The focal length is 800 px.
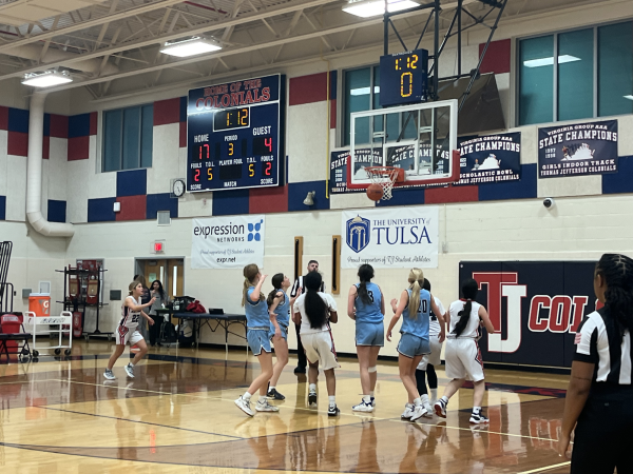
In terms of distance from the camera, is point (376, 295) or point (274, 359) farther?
point (274, 359)

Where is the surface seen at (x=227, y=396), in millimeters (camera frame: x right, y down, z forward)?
(-1264, 2267, 11414)

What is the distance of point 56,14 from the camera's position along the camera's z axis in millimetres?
14852

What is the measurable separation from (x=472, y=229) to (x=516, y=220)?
975 millimetres

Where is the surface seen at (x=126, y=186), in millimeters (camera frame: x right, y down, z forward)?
(-5361, -1411, 22656)

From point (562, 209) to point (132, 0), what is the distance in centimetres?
980

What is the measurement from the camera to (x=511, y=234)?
1566cm

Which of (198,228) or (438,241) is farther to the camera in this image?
(198,228)

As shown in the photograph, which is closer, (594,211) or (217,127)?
(594,211)

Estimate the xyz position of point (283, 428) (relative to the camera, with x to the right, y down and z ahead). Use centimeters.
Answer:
(-36, 209, 880)

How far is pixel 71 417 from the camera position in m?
9.45

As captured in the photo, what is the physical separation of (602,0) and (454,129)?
15.2 feet

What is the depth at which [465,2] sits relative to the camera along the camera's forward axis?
1448 cm

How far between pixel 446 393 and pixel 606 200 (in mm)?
6638

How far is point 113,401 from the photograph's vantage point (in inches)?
424

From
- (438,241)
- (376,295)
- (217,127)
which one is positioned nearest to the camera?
(376,295)

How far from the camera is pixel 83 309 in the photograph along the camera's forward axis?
74.5ft

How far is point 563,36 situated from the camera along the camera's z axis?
15383mm

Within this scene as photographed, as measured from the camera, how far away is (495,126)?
51.4 feet

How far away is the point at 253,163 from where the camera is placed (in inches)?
776

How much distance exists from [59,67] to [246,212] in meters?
6.13

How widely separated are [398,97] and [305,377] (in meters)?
4.98

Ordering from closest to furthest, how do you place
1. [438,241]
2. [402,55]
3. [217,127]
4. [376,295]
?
[376,295] → [402,55] → [438,241] → [217,127]
